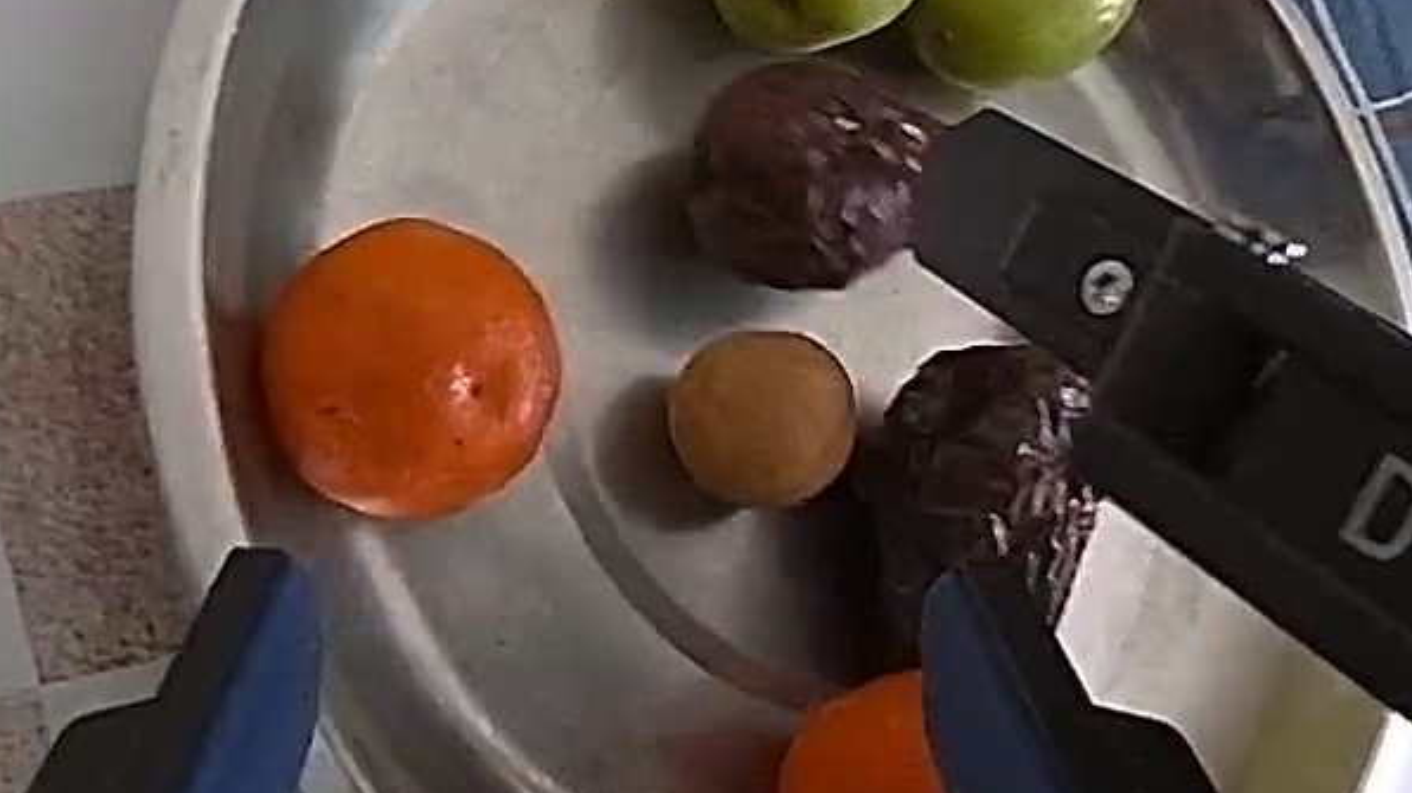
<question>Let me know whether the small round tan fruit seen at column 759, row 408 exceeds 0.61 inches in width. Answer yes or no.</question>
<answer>yes</answer>
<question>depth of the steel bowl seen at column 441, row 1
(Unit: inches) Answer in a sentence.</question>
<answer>The steel bowl seen at column 441, row 1 sits about 8.3 inches away.</answer>
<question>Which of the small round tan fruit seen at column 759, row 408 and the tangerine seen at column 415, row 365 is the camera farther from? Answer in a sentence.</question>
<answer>That would be the small round tan fruit.</answer>
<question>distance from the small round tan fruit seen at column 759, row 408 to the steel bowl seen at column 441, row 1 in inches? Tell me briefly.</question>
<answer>Somewhere around 2.9 inches.</answer>
